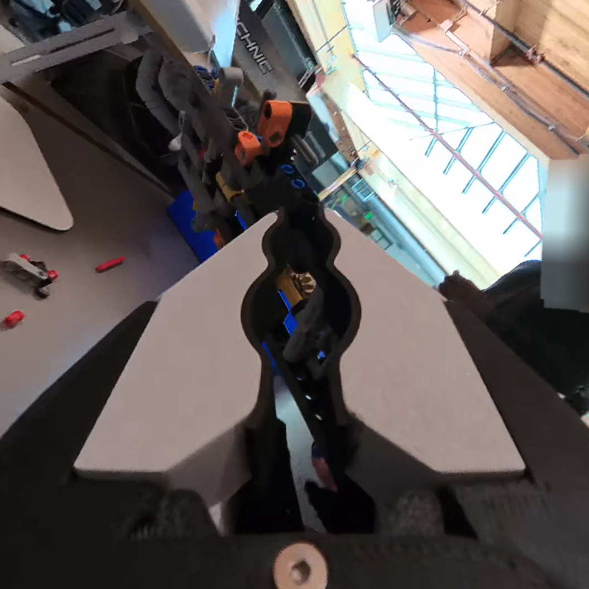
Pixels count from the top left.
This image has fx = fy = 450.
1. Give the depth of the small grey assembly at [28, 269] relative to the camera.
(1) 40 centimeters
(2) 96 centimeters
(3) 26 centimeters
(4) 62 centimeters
3
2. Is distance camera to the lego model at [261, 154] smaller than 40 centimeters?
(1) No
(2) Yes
2
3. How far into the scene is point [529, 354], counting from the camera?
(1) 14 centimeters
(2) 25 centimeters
2
